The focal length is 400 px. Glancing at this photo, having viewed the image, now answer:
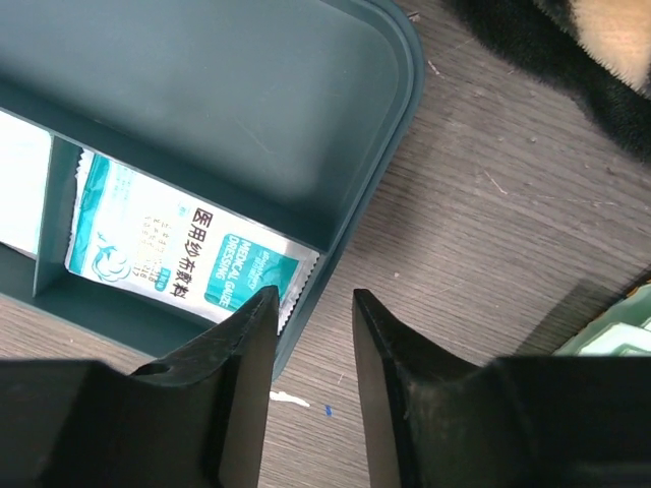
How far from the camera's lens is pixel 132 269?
0.172 metres

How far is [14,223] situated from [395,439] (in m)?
0.182

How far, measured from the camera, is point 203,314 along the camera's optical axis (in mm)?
177

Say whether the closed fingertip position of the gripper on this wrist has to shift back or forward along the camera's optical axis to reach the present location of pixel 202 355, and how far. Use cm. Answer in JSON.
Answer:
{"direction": "back", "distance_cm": 6.6}

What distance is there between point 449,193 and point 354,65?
0.194 feet

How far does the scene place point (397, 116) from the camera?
13.5cm

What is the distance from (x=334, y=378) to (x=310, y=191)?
0.096 metres

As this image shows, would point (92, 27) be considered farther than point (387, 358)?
Yes

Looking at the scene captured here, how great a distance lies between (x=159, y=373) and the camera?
70 mm

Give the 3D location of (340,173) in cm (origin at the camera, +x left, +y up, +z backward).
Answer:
(-0.8, 2.9, -15.4)

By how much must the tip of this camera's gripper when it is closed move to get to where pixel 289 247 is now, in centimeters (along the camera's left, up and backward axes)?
(1.0, 1.8, -1.0)

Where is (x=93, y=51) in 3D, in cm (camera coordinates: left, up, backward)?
(8.4, 7.3, -14.7)

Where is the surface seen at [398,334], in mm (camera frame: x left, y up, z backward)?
(-19, -21, -96)

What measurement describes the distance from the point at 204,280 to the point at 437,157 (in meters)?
0.106

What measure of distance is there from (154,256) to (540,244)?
0.158 m

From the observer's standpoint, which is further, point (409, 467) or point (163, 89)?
point (163, 89)

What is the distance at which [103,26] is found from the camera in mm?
143

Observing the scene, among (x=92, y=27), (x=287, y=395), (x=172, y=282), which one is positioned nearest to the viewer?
(x=92, y=27)

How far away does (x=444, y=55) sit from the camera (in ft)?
0.443

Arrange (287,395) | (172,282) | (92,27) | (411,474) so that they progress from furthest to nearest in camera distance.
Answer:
(287,395) > (172,282) > (92,27) > (411,474)

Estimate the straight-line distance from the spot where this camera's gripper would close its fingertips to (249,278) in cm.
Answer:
3.2

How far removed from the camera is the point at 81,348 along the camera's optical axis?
21.0cm

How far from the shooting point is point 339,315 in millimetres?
183

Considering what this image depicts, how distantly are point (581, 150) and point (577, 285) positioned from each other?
0.182 ft

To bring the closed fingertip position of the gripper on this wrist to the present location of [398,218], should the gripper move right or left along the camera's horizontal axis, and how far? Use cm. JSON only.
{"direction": "right", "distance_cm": 3.4}

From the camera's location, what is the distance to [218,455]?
68mm
